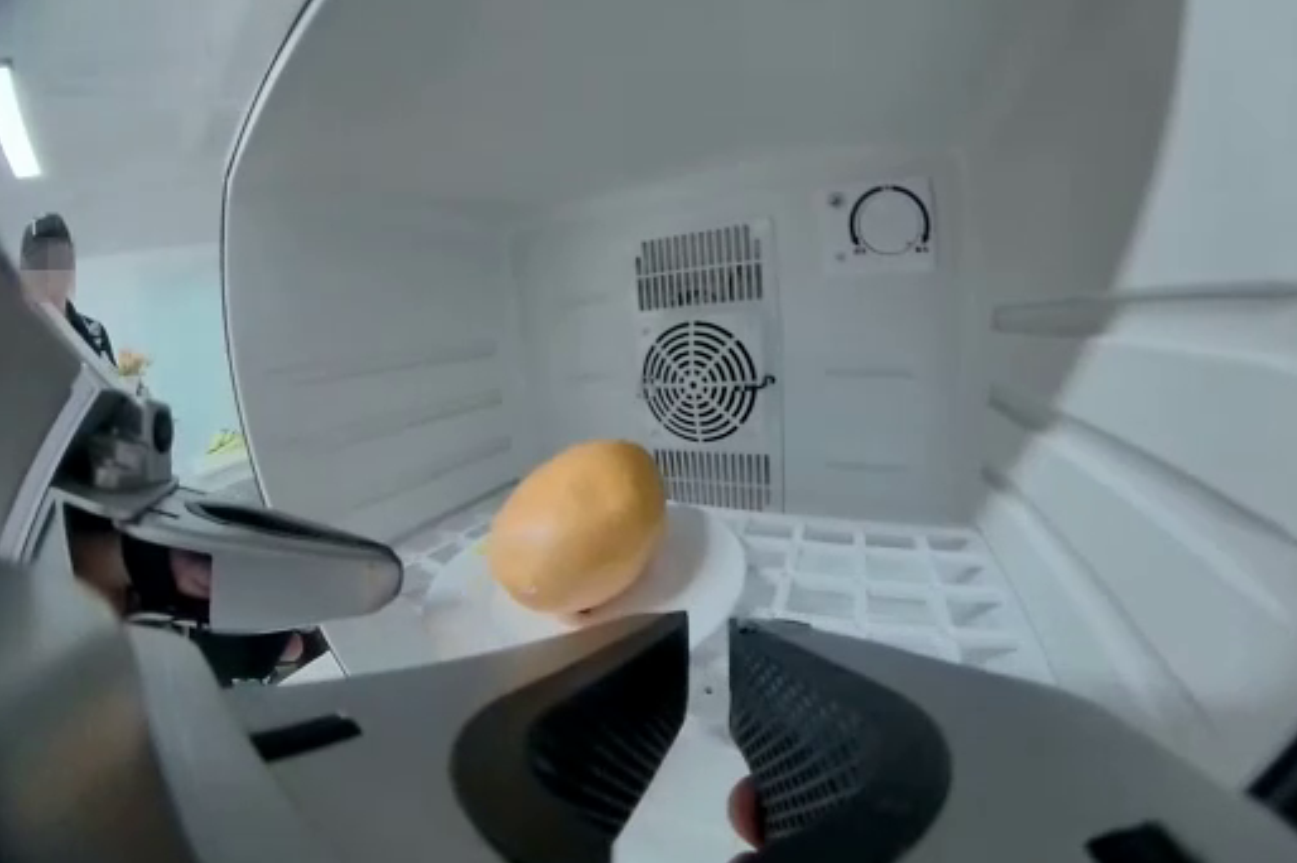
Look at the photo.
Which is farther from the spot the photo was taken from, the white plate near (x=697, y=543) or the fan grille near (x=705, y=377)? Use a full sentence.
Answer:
Ranking the white plate near (x=697, y=543) and the fan grille near (x=705, y=377) by depth, the farther comes out as the fan grille.
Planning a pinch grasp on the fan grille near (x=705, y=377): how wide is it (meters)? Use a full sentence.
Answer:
The fan grille near (x=705, y=377) is roughly 0.079 meters across.
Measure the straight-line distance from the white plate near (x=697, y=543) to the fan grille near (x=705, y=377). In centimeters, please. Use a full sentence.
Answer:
The real-world distance between the white plate near (x=697, y=543) and the fan grille near (x=705, y=377) is approximately 10.3 centimeters.
